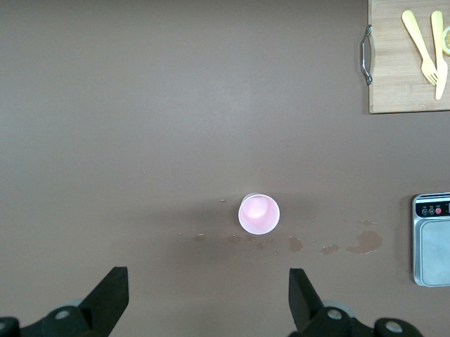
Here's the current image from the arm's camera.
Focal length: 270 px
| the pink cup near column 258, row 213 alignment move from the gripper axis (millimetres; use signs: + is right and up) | 76, -64 |
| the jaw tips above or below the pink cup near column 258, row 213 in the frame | below |
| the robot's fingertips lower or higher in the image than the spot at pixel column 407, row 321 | higher |
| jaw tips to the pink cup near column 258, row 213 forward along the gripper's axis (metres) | 0.414 |
